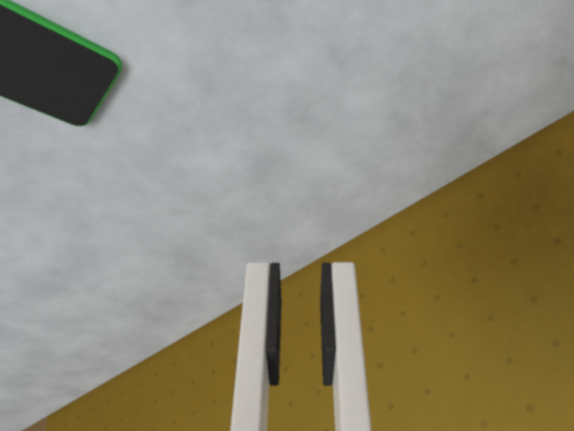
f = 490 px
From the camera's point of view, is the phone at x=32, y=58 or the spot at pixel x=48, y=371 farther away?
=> the spot at pixel x=48, y=371
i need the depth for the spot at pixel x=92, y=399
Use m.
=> ~1.172 meters
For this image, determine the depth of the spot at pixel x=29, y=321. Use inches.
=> ~24.5 inches
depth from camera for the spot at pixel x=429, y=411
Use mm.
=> ~640 millimeters
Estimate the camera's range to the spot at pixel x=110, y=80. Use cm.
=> ~36.1 centimeters
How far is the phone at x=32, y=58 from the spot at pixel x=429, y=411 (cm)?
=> ~59.1 centimeters
